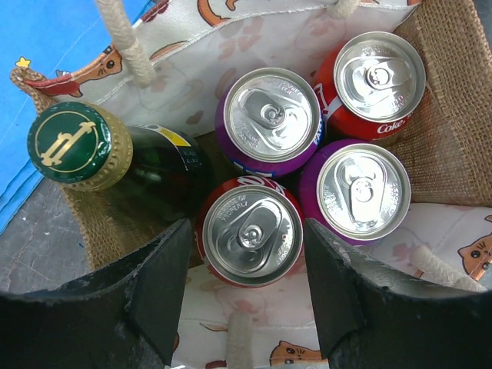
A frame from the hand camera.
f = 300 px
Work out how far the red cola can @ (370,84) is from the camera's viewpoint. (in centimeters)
I'd estimate 17.0 cm.
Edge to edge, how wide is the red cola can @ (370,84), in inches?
Around 2.3 in, I'd say.
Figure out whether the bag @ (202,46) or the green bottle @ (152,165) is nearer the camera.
Should be the green bottle.
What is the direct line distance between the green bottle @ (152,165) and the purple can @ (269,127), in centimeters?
Around 6.8 cm.
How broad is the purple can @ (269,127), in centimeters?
6.2 cm
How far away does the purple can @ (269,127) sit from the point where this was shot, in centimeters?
That's 16.8 cm.
